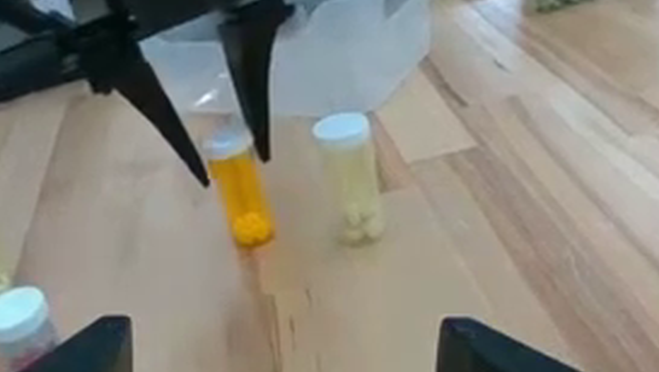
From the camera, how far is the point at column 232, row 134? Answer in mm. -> 386 millimetres
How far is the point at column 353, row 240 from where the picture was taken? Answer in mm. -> 394 millimetres
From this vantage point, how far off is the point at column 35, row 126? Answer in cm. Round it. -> 62 centimetres
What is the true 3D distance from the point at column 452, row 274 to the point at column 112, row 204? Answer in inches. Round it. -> 9 inches
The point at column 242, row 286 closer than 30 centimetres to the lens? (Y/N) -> N
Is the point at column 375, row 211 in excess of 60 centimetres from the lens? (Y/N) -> N
